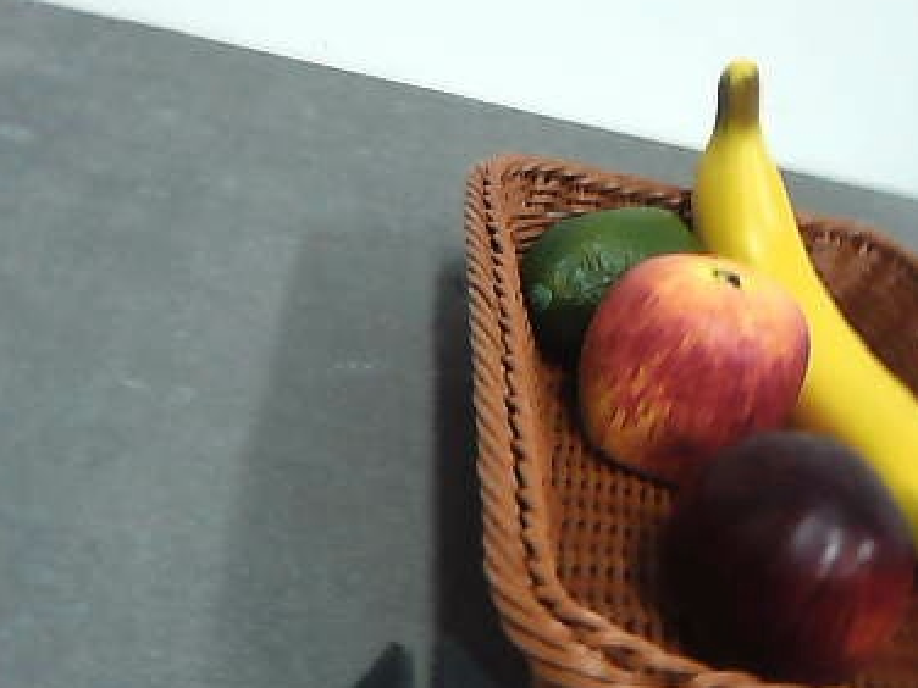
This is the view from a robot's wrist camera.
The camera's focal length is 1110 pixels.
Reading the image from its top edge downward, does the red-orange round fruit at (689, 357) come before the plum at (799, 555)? yes
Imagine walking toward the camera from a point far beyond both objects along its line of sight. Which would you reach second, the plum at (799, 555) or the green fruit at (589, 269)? the plum
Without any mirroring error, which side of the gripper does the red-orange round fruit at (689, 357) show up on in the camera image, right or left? right
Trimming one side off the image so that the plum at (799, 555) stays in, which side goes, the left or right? left
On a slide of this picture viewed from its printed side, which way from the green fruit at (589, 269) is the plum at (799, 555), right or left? right
